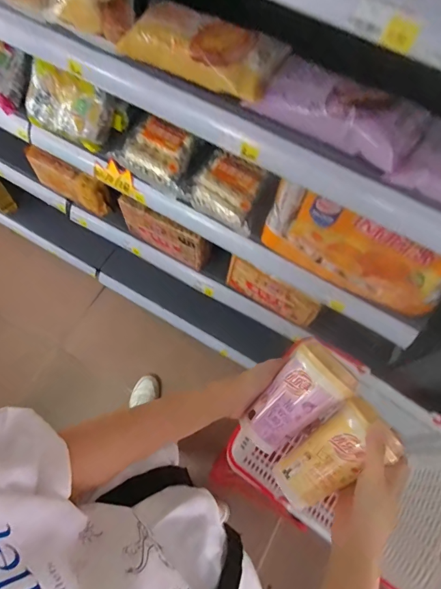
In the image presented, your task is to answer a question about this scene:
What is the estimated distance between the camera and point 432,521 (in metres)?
0.73

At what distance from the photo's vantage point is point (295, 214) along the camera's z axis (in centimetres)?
62.9

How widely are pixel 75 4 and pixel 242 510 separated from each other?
1.32m

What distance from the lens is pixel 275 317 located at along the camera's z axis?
3.141 feet

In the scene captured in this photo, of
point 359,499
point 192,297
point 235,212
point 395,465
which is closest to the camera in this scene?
point 359,499

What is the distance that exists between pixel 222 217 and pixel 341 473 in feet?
1.52

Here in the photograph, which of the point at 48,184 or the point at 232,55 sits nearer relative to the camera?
the point at 232,55

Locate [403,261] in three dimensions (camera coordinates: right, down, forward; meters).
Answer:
(0.267, -0.047, 0.574)

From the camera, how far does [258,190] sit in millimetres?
729

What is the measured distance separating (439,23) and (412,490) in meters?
0.84

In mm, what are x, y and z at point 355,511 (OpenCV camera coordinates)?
(135, 217, 378)

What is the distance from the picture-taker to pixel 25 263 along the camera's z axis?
1.53 m

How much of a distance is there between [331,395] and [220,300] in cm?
57.0

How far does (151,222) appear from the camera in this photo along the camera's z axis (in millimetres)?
910

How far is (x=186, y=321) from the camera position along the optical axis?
1.47 meters

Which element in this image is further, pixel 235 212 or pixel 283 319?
pixel 283 319

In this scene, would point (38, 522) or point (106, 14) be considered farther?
point (106, 14)

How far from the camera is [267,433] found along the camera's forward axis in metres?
0.45

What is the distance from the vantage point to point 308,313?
88.8cm

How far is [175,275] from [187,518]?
0.66 meters

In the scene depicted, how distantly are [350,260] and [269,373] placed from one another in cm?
25.5

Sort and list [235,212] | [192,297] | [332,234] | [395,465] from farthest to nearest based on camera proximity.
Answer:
1. [192,297]
2. [235,212]
3. [332,234]
4. [395,465]

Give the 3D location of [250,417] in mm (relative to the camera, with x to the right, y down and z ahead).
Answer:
(36, 151, 465)
